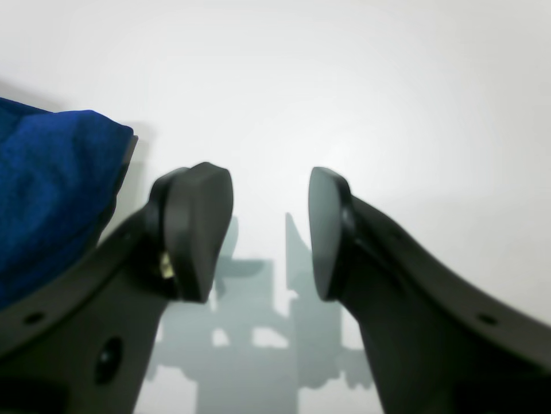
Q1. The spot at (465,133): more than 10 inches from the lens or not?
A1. no

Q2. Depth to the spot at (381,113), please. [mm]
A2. 190 millimeters

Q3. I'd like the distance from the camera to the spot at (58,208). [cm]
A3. 16.7 centimeters

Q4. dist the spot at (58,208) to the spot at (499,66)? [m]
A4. 0.265 meters

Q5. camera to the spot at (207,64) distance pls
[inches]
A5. 7.8 inches

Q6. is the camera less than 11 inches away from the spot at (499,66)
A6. yes

